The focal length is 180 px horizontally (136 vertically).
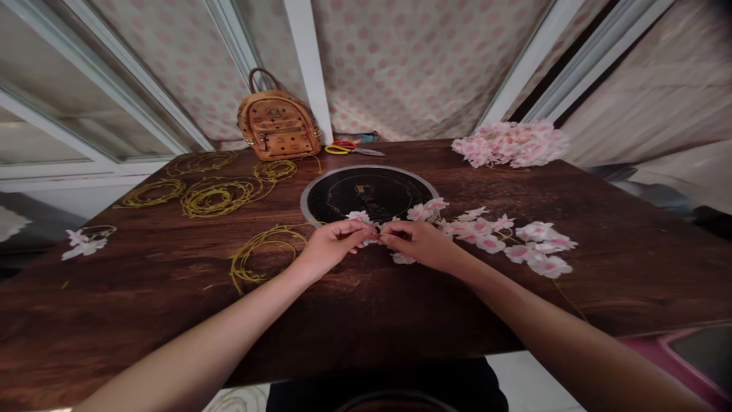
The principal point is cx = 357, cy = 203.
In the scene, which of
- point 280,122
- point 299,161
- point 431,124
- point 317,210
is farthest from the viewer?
point 431,124

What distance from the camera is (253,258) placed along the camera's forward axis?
30.3 cm

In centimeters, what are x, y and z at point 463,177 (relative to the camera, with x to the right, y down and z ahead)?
(27.8, -9.1, 46.7)

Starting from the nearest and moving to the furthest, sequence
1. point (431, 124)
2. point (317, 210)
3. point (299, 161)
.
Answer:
point (317, 210) → point (299, 161) → point (431, 124)

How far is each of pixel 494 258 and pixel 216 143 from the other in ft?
3.300

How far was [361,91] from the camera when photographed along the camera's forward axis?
1.910ft

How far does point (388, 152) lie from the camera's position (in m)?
0.579

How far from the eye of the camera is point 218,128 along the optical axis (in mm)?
635

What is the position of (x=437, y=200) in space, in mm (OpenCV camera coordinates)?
(159, -8, 353)

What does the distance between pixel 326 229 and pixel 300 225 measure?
113 mm

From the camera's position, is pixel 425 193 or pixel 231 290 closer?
pixel 231 290

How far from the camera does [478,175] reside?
47.6 cm

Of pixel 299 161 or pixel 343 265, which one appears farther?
pixel 299 161

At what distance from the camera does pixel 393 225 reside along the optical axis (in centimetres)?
26.5

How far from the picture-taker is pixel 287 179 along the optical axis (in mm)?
471

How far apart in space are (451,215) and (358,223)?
0.212 meters

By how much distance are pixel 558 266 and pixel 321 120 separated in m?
0.674

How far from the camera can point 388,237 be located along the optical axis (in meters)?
0.261

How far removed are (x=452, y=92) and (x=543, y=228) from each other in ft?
2.049

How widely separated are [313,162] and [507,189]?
0.526 meters

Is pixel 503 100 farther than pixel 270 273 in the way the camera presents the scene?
Yes

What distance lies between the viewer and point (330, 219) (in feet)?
1.210

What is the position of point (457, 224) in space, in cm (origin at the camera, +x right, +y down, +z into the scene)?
(16.5, 4.5, 29.3)
